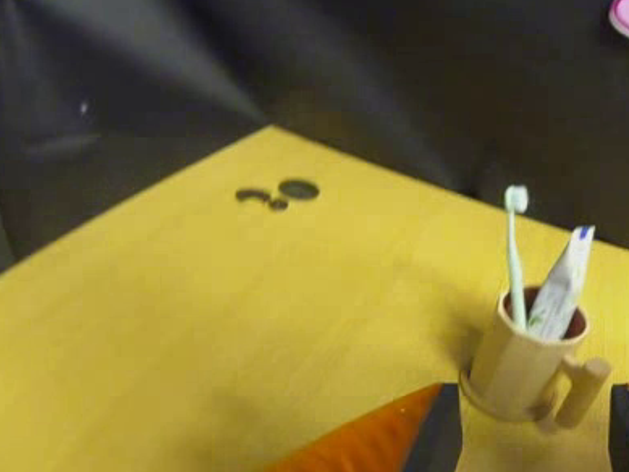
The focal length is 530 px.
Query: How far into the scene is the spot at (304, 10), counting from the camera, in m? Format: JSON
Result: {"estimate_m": 0.621}
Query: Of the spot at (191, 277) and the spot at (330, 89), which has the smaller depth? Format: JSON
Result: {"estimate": "spot at (191, 277)"}
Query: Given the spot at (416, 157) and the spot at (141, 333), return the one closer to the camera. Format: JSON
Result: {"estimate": "spot at (141, 333)"}
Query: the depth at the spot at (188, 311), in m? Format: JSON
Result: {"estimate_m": 0.483}
